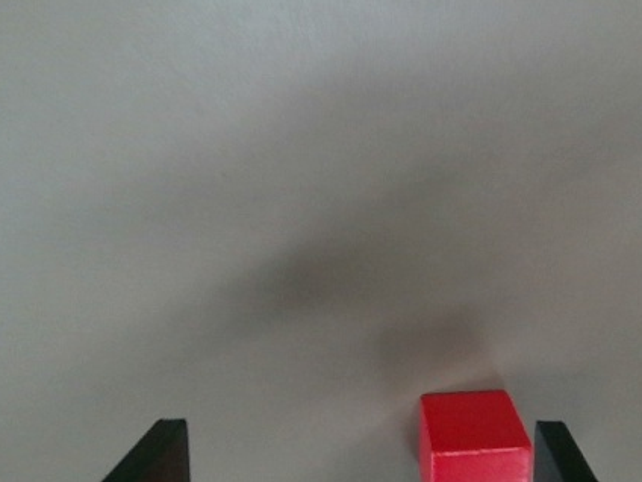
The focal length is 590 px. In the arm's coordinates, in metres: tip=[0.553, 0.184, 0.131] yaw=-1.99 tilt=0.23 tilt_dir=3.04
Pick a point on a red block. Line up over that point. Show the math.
Red block: pixel (474, 460)
Spot straight below the gripper: (358, 253)
Gap right in the image ≈ 0.052 m
Gap up in the image ≈ -0.093 m
Image right, in the arm's axes = (cos(yaw), sin(yaw)) = (cos(-1.99), sin(-1.99)) = (-0.407, -0.913)
Image up, in the arm's axes = (-sin(yaw), cos(yaw)) = (0.913, -0.407)
Move = gap right × image right + gap up × image up = 0.052 × (-0.407, -0.913) + (-0.093) × (0.913, -0.407) = (-0.106, -0.010) m
New position = tip + move = (0.553, 0.184) + (-0.106, -0.010) = (0.447, 0.174) m
Distance to move = √((-0.106)² + (-0.010)²) = 0.106 m
Already lined up (within 0.02 m)? 0.106 ≥ 0.02, so no
